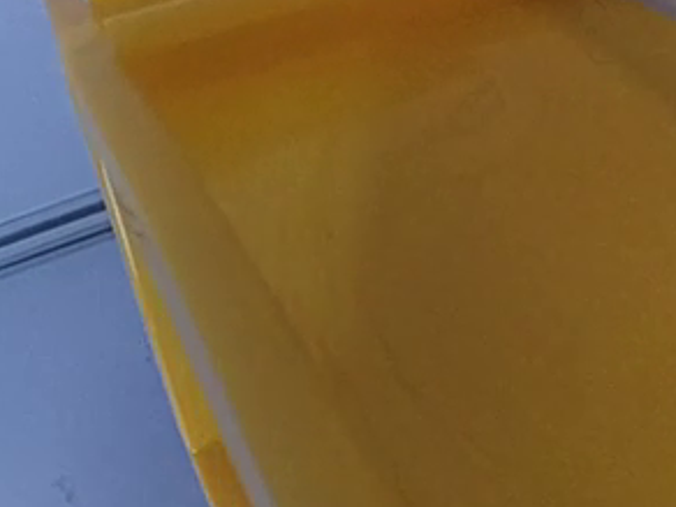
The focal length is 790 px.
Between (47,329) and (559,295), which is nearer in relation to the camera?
(559,295)

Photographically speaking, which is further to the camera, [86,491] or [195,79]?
[86,491]

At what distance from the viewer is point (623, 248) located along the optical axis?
6.7 centimetres

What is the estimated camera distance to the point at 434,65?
9.1 cm

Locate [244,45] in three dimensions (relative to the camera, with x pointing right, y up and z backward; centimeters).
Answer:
(-1.1, 2.4, -8.8)

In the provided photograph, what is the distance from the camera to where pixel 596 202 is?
2.83 inches

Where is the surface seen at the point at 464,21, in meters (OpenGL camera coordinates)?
(0.016, 0.030, -0.098)

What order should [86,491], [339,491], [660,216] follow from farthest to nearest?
[86,491] → [660,216] → [339,491]

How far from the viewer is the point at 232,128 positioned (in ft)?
0.274

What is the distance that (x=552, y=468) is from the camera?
0.174 ft

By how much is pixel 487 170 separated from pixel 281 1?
32 mm

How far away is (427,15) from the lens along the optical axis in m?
0.097

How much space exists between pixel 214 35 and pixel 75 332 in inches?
20.99

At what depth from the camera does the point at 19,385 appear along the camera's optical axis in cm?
55.5

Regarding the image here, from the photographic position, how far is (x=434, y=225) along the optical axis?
0.071 meters

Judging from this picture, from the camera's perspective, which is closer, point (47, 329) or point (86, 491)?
point (86, 491)

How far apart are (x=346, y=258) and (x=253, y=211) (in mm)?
11

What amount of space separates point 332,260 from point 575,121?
32 mm

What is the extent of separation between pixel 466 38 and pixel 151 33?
1.52 inches

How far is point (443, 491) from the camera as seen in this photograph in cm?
5.3

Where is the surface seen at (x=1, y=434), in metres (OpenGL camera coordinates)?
(-0.247, -0.136, -0.537)

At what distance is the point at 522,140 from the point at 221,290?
0.037 metres

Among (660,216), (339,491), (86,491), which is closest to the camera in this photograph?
(339,491)
